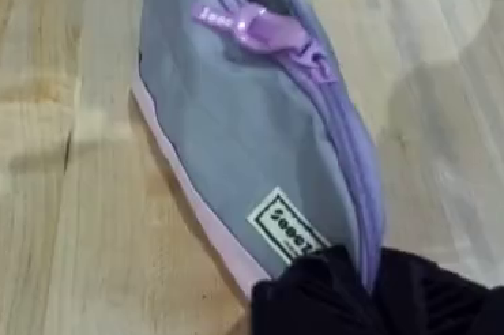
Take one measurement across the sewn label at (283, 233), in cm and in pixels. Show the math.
Real size: about 1.9 cm
Edges: (270, 246), (303, 215)
Size in pixels = sqrt((303 - 270)^2 + (246 - 215)^2) = 45 px
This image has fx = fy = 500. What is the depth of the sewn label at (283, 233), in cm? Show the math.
Depth = focal length * real size / size in pixels = 500 * 1.9 / 45 = 21.1 cm
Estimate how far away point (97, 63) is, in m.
0.317
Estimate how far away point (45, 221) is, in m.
0.259
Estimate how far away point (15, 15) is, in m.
0.325
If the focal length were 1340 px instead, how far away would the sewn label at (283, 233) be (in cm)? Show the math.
Depth = focal length * real size / size in pixels = 1340 * 1.9 / 45 = 56.6 cm
